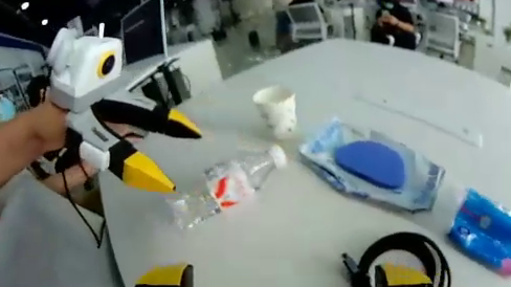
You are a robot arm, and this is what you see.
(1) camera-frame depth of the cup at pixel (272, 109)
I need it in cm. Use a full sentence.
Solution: The distance from the camera to the cup at pixel (272, 109) is 34.0 cm.
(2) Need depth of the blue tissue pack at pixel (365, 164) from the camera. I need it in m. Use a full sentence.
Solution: From the viewpoint of this photo, the blue tissue pack at pixel (365, 164) is 0.299 m away.
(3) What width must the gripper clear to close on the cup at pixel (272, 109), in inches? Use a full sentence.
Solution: The cup at pixel (272, 109) is roughly 2.1 in across.
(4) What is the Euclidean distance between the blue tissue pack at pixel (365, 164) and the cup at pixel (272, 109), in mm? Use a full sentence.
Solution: The actual distance between the blue tissue pack at pixel (365, 164) and the cup at pixel (272, 109) is close to 165 mm.
